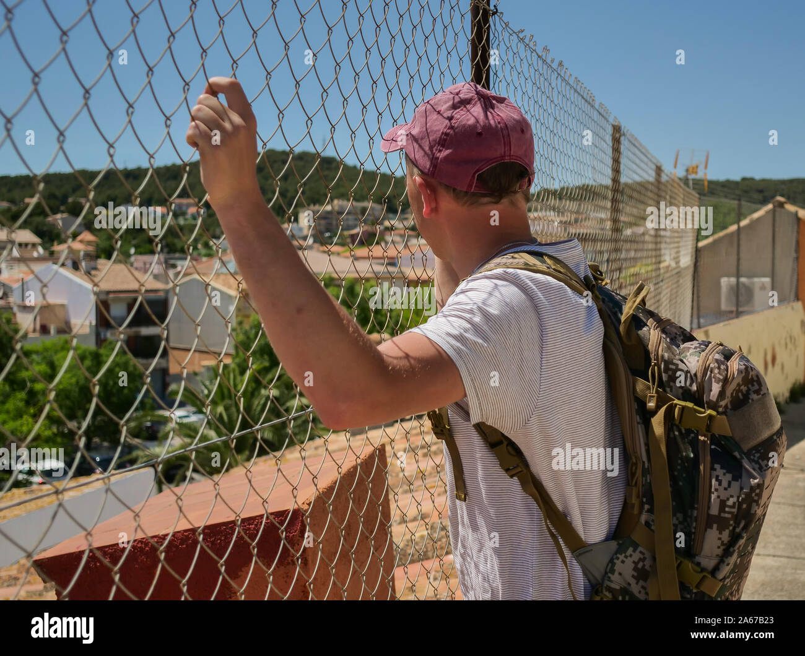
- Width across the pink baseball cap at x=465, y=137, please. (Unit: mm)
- It measures about 162 mm.
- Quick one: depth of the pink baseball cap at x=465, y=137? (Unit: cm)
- About 164.7 cm.
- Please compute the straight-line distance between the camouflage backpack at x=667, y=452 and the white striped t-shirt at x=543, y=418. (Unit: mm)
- Just about 215 mm.
